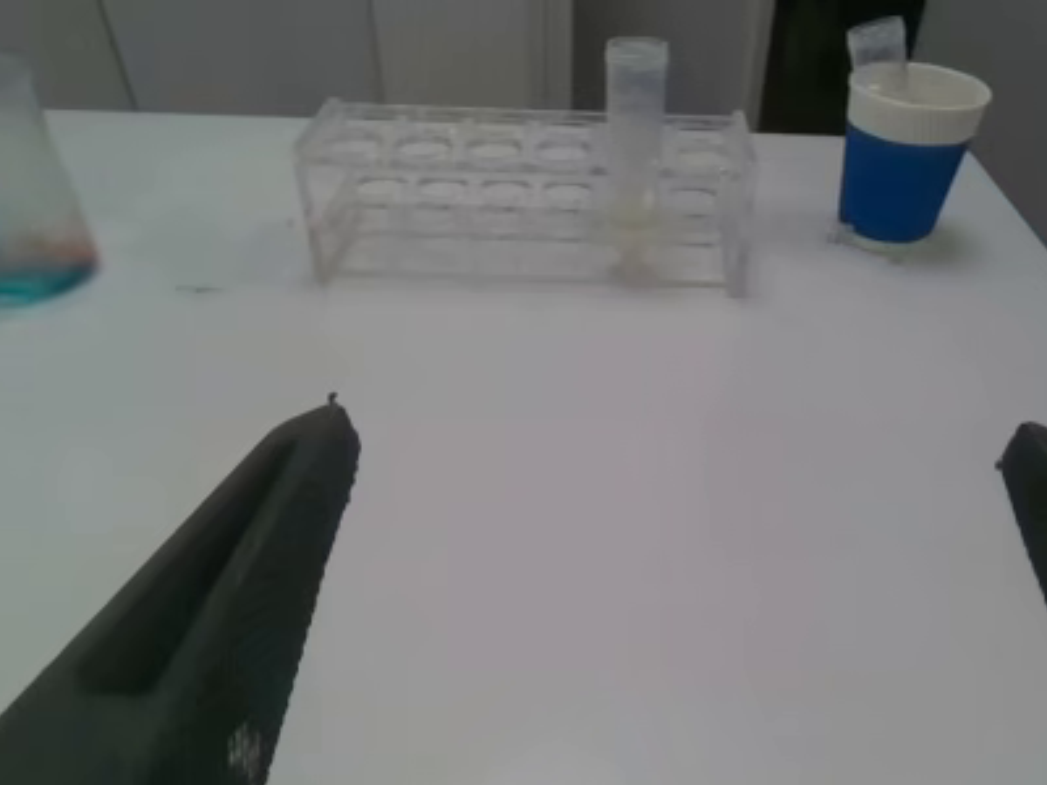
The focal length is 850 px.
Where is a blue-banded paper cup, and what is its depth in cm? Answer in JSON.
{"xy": [914, 126], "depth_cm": 45.8}
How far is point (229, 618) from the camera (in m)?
0.08
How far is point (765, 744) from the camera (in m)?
0.27
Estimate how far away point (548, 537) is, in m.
0.34
